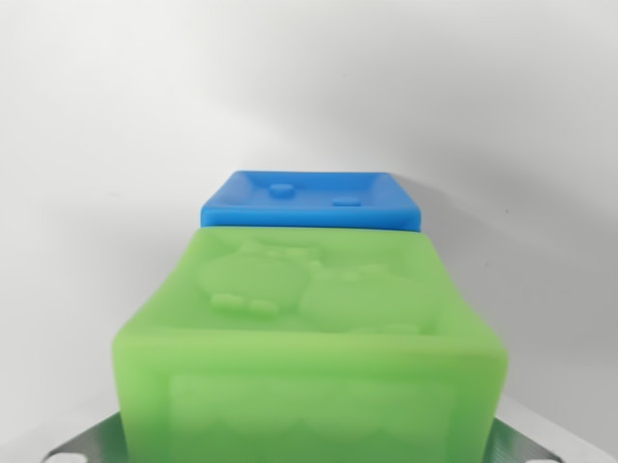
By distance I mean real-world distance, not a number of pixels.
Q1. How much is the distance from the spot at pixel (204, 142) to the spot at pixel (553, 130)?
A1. About 4.6 in

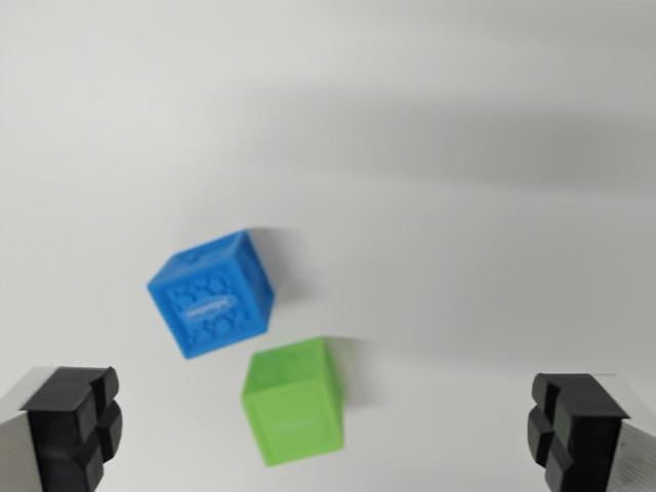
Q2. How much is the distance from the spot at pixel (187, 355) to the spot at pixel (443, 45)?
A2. About 9.5 in

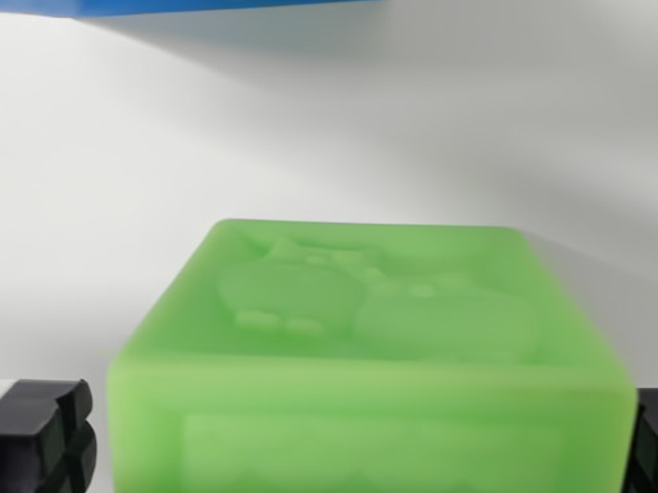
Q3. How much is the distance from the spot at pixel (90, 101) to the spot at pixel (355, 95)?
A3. About 1.8 in

